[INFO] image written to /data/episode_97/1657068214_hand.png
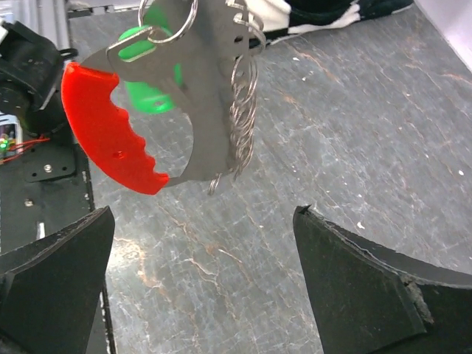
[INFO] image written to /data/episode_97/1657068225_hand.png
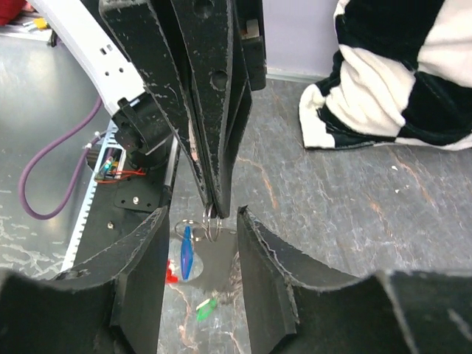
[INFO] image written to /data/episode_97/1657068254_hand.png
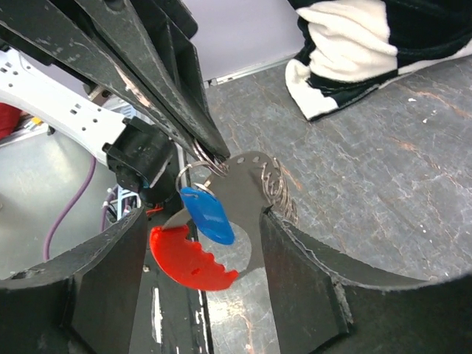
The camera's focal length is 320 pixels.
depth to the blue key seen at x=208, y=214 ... 156 mm.
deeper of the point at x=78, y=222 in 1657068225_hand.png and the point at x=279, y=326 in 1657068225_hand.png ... The point at x=78, y=222 in 1657068225_hand.png.
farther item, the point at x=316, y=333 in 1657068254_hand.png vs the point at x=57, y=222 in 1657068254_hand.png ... The point at x=57, y=222 in 1657068254_hand.png.
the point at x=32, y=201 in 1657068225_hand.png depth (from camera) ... 457 mm.
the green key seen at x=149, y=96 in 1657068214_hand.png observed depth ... 135 mm.
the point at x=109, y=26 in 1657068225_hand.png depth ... 121 mm.
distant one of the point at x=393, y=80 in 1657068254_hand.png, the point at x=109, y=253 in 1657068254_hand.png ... The point at x=393, y=80 in 1657068254_hand.png.
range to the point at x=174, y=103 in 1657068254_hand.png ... 137 mm.
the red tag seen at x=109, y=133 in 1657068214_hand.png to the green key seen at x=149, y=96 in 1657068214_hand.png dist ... 24 mm.
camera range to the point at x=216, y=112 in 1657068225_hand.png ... 151 mm.
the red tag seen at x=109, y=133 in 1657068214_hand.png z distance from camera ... 133 mm.
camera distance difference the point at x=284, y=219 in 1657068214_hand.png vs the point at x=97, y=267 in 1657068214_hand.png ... 328 mm.
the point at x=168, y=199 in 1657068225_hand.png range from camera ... 497 mm.
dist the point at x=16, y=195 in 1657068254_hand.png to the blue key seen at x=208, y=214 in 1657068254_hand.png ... 609 mm.
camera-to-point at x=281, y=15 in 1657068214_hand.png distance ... 532 mm.
